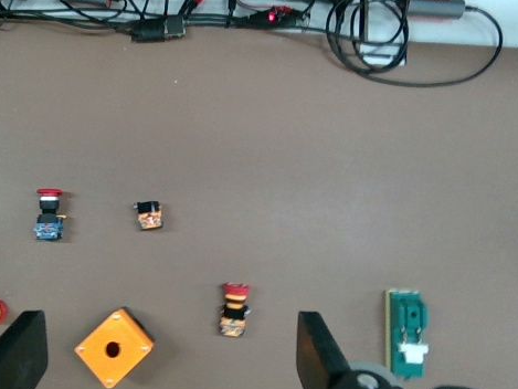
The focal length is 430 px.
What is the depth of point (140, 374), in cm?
64.1
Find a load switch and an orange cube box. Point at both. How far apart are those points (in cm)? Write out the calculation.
Load switch: pixel (408, 333), depth ~ 61.3 cm
Orange cube box: pixel (113, 347), depth ~ 59.3 cm
Gap in the image plane ~ 42.0 cm
Depth gap = 61.3 - 59.3 = 2.0 cm
Total distance = sqrt(gap in the image plane**2 + depth gap**2) = sqrt(42.0**2 + 2.0**2) = 42.0 cm
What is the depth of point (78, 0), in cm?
72.3
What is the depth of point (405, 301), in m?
0.62
